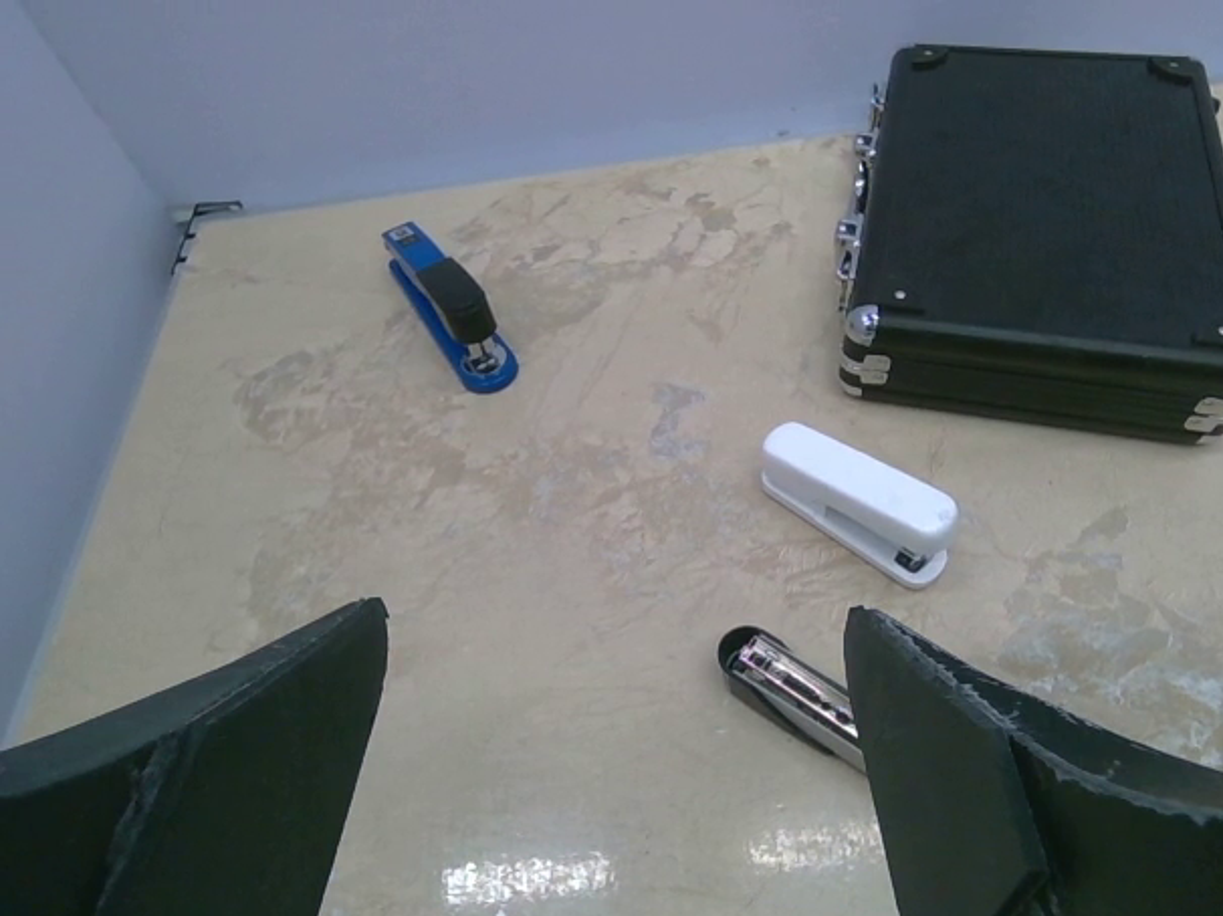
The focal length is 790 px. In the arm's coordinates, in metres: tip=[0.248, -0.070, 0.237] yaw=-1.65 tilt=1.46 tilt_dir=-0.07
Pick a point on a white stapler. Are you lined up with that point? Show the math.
White stapler: pixel (880, 513)
Going straight down, the gripper lands at: (691, 854)
Gap right in the picture ≈ 0.096 m
Gap up in the picture ≈ 0.136 m
Picture right, in the arm's axes = (cos(yaw), sin(yaw)) = (cos(-1.65), sin(-1.65)) = (-0.079, -0.997)
Picture up, in the arm's axes = (-sin(yaw), cos(yaw)) = (0.997, -0.079)
Move = gap right × picture right + gap up × picture up = 0.096 × (-0.079, -0.997) + 0.136 × (0.997, -0.079) = (0.128, -0.106) m
Goal = tip + move = (0.248, -0.070) + (0.128, -0.106) = (0.376, -0.176) m
Distance to move = √(0.128² + (-0.106)²) = 0.166 m
Lined up (within 0.02 m)? 0.166 ≥ 0.02, so no
